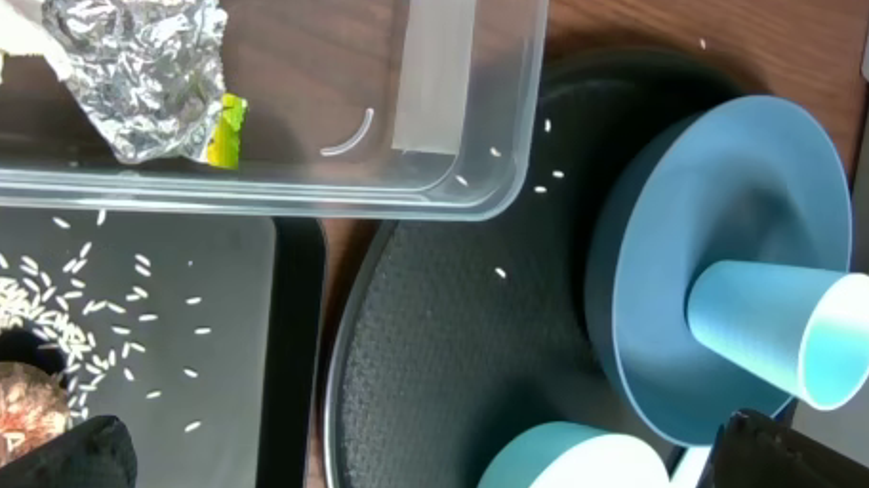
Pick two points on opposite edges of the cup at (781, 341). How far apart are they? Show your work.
Physical span ≈ 6.9 cm
Opposite edges: (776, 386), (791, 265)
Span in the image = √((791 − 776)² + (386 − 265)²) = 122 px
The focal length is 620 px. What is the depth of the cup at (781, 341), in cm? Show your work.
Distance from the camera = focal length × physical span / span in the image = 620 × 6.9 / 122 = 35.1 cm
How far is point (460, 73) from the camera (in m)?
0.233
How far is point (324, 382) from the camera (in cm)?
28.3
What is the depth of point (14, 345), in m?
0.228
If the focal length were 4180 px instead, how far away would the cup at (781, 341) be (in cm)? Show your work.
Distance from the camera = focal length × physical span / span in the image = 4180 × 6.9 / 122 = 236.4 cm
